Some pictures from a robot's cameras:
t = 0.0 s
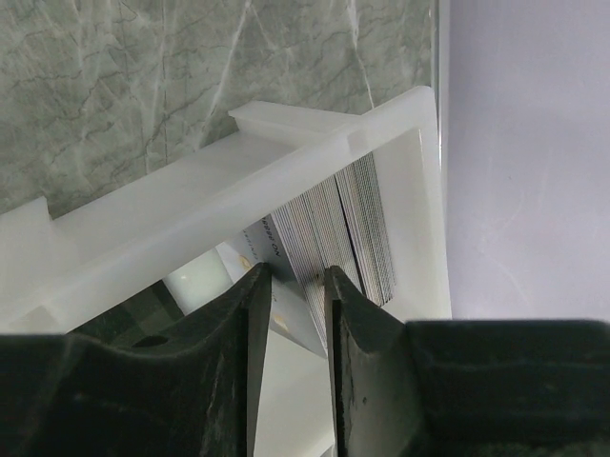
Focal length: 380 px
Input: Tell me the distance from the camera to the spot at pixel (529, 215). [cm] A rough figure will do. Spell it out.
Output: twenty-eight centimetres
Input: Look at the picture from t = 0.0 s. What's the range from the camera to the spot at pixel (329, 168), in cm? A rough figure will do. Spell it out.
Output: eleven centimetres
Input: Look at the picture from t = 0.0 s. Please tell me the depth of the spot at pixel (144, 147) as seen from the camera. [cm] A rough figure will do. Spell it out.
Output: fifteen centimetres
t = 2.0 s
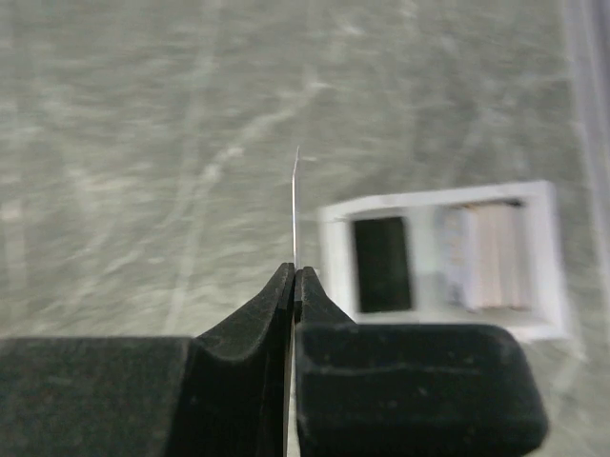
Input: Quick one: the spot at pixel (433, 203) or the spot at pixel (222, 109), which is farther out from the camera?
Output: the spot at pixel (222, 109)
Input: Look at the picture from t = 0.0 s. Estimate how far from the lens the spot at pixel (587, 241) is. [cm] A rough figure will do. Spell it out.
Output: twenty-five centimetres
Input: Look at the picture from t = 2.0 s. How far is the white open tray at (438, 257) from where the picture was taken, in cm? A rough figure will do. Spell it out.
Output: thirty-six centimetres
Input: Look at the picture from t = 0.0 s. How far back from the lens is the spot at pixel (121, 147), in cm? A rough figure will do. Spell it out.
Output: fourteen centimetres
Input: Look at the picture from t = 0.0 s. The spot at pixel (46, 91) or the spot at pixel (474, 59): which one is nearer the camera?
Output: the spot at pixel (46, 91)
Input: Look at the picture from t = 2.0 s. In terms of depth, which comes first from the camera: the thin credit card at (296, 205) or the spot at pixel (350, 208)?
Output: the spot at pixel (350, 208)
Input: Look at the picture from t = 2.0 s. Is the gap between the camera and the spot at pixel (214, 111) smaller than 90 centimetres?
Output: yes
